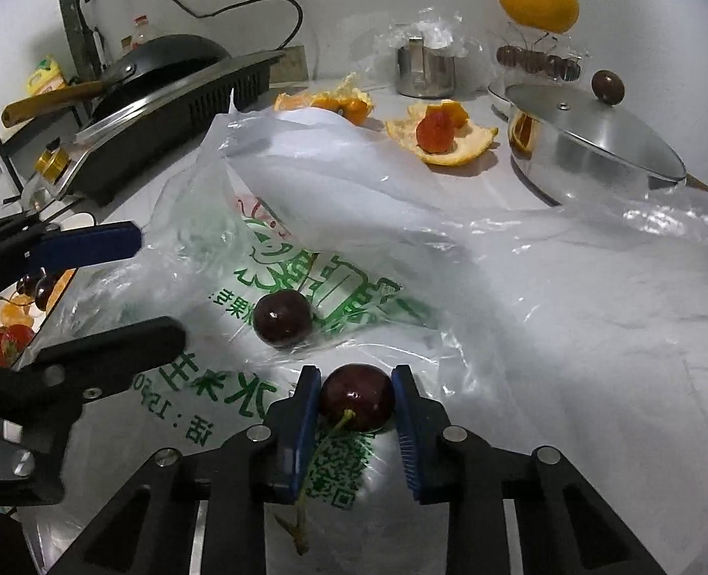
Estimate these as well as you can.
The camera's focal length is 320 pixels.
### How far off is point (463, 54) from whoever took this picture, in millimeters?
Maybe 305 millimeters.

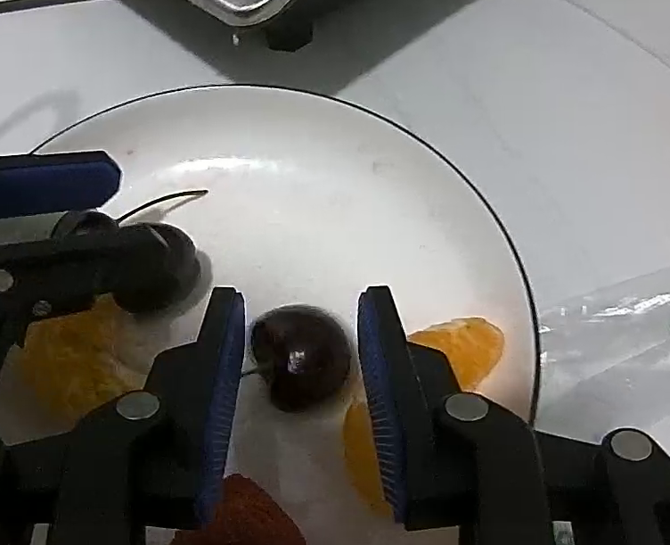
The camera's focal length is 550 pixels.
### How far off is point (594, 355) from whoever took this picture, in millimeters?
Maybe 150 millimeters.

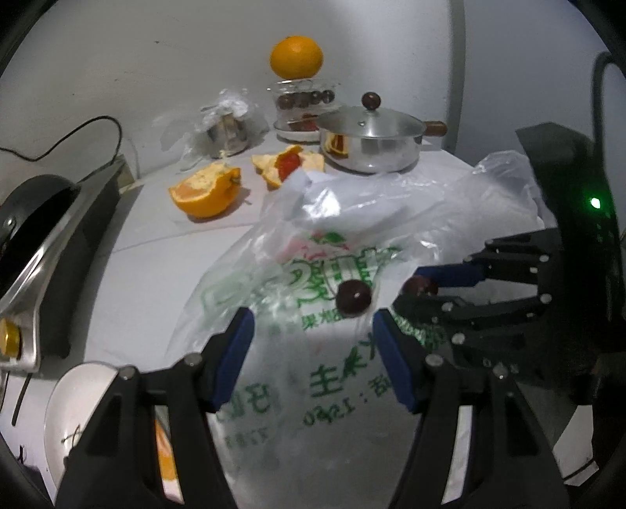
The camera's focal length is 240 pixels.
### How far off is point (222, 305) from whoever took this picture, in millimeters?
Maybe 147 millimeters.

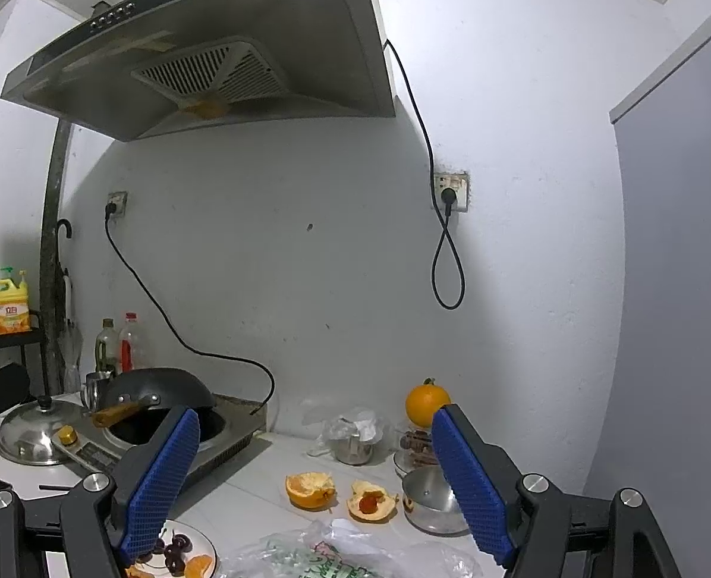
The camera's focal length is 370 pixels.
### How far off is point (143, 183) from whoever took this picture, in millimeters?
Maybe 984 millimeters.

